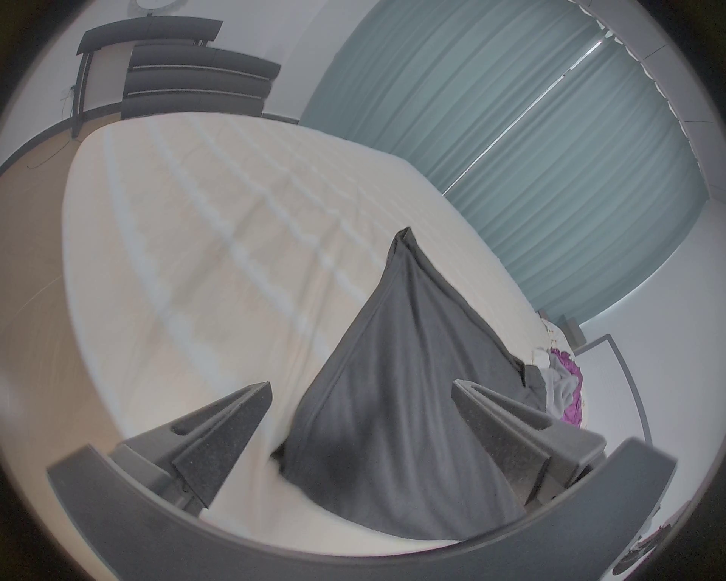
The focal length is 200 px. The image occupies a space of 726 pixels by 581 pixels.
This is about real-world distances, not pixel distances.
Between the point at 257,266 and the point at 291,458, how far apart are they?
0.15 metres

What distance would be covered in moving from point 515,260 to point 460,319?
1.50 m

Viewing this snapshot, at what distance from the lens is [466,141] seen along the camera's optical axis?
111.0cm

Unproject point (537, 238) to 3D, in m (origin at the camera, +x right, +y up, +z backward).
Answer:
(1.337, 0.398, -1.163)

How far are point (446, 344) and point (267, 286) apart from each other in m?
0.23

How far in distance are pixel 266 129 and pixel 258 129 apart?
0.02 m

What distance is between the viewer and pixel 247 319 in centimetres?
13.4

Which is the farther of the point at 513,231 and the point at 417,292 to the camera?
the point at 513,231

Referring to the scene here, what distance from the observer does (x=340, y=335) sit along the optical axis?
17.3 cm

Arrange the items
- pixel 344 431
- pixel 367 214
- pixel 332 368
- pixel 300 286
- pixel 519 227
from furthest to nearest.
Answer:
1. pixel 519 227
2. pixel 367 214
3. pixel 300 286
4. pixel 332 368
5. pixel 344 431

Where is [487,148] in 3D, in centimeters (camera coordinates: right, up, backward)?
(89.1, 101.9, -106.2)

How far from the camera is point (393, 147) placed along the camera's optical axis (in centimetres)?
137.7

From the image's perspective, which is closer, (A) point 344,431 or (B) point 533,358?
(A) point 344,431

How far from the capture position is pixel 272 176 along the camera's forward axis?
0.24 meters

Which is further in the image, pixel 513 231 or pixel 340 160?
pixel 513 231

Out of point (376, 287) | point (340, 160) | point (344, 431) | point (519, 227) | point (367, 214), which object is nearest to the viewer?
point (344, 431)

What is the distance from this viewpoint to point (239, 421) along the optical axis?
0.207 ft

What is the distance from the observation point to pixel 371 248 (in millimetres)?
275

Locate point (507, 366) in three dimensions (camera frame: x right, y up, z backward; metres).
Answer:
(0.311, -0.163, -0.346)

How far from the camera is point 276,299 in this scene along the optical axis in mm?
155

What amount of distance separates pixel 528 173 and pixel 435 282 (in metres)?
1.49

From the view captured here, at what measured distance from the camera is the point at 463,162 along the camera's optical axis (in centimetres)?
119.7

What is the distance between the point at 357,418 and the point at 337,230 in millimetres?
218
